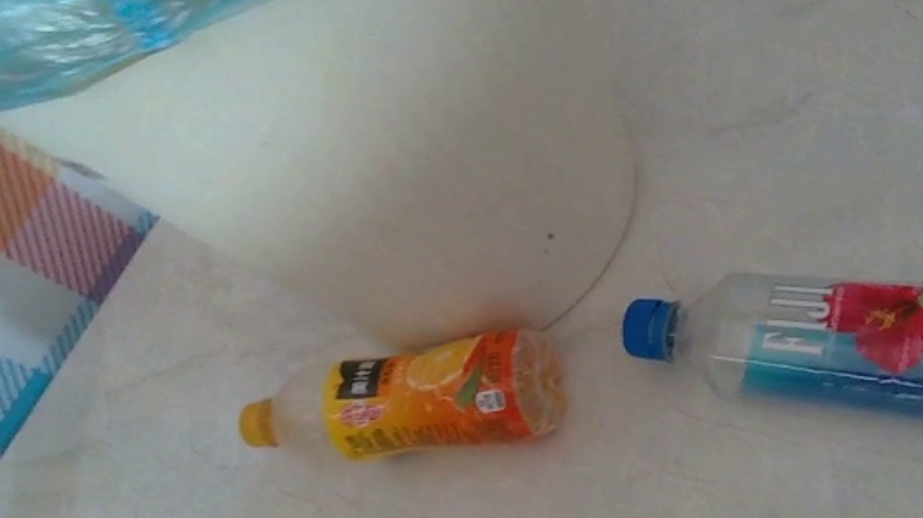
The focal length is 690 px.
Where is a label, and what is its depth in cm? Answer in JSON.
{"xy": [873, 347], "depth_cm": 27.2}
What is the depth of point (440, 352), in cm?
37.3
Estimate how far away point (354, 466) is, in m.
0.439
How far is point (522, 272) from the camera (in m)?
0.360
